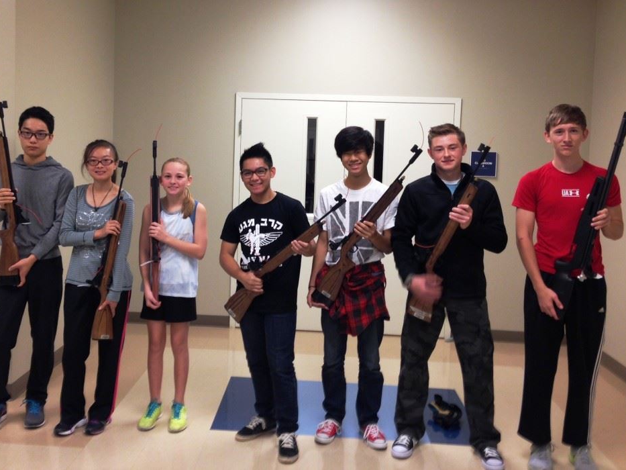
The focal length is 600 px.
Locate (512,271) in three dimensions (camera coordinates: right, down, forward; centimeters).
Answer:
(156, 28, 473)

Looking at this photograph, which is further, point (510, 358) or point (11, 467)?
point (510, 358)

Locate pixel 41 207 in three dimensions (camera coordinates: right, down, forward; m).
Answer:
(-1.25, -0.13, 2.77)

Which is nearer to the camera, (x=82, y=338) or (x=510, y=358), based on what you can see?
(x=82, y=338)

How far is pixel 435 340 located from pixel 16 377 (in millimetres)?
2195

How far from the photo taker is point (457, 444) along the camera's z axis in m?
2.75

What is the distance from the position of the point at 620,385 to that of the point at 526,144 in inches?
73.6

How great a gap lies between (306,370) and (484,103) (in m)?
2.46

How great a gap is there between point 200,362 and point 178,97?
2098 millimetres

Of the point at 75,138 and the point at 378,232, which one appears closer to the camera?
the point at 378,232

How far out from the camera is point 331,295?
2.56 metres

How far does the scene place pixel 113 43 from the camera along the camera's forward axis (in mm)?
4677

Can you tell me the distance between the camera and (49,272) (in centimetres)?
277

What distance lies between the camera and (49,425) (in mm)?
2796

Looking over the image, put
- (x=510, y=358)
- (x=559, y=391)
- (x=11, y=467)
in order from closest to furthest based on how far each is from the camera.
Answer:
1. (x=11, y=467)
2. (x=559, y=391)
3. (x=510, y=358)

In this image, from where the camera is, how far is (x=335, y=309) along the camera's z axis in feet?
8.59

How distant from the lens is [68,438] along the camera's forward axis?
2.67 metres

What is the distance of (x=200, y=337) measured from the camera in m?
4.53

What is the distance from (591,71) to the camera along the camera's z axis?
4.58 meters

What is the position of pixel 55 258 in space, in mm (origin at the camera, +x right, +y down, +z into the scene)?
(-1208, 109, 2810)

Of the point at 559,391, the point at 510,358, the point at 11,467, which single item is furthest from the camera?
the point at 510,358

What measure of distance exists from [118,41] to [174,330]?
2866mm

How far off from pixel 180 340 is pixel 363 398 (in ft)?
2.92
